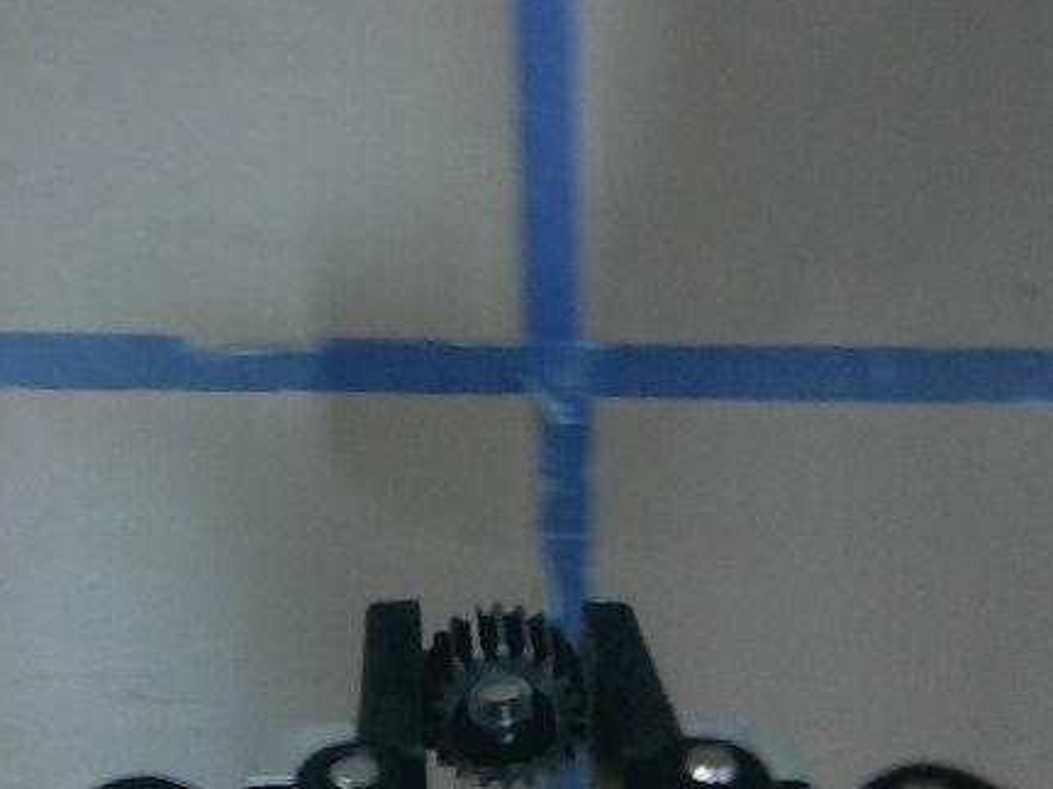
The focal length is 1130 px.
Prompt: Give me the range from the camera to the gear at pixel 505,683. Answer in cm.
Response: roughly 13.7 cm

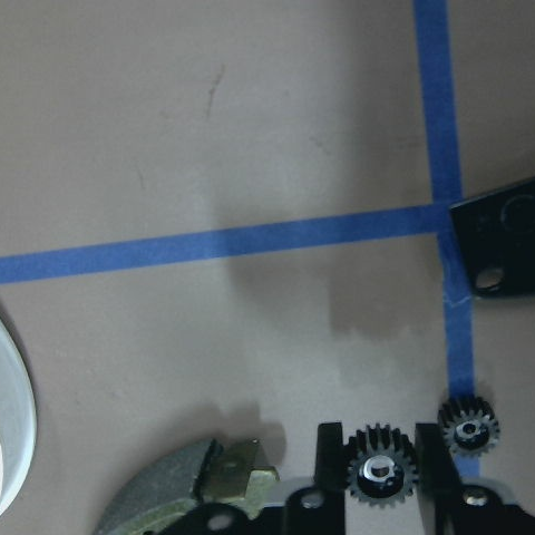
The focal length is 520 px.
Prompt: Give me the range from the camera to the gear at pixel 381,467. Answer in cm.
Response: roughly 14.0 cm

